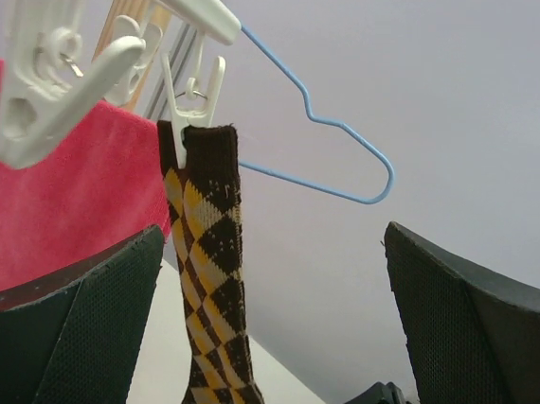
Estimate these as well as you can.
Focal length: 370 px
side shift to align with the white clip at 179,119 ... left: 1.6 inches
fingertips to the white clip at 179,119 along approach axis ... 2.0 inches
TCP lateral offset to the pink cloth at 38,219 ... left: 7.4 inches
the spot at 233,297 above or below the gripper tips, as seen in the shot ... below
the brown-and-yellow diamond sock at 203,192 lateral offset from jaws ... left: 1.2 inches
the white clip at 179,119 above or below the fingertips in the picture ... above
